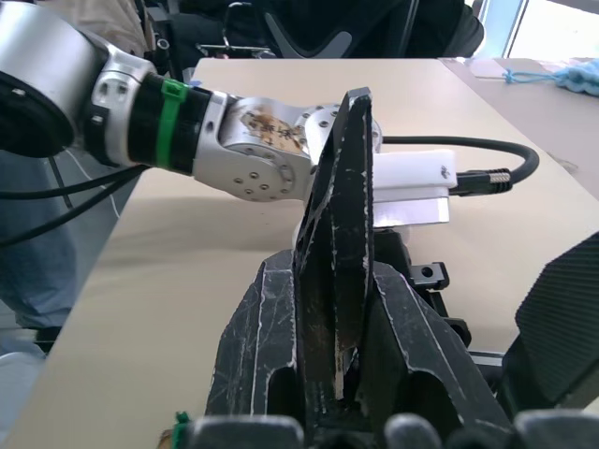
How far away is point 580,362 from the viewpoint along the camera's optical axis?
0.304ft

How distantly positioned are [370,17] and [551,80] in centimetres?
44.2

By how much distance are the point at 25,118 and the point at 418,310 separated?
218mm

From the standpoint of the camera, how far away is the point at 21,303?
34.81 inches

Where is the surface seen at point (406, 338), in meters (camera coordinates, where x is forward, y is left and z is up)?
(0.062, -0.018, -0.019)

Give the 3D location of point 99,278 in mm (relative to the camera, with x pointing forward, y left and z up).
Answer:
(237, 131, -34)

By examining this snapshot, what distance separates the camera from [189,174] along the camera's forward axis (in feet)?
0.772

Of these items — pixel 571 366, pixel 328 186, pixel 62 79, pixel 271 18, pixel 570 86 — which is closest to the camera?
pixel 328 186

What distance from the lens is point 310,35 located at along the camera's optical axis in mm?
904

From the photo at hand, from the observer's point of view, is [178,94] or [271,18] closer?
[178,94]

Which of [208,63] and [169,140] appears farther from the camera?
[208,63]

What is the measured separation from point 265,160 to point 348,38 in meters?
0.770

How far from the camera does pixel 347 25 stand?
2.784 ft

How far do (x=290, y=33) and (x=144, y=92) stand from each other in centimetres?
83.4

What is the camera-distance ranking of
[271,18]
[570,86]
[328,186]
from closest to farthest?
[328,186]
[570,86]
[271,18]

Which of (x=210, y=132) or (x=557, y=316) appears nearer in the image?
(x=557, y=316)

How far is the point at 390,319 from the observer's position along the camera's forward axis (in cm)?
6.5

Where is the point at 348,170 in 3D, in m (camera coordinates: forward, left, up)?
(0.071, -0.009, 0.011)

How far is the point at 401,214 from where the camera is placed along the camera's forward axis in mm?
139

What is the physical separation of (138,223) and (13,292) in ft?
2.697

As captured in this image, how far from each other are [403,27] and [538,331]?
2.936ft

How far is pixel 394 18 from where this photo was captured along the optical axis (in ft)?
2.718

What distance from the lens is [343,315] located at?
0.244ft
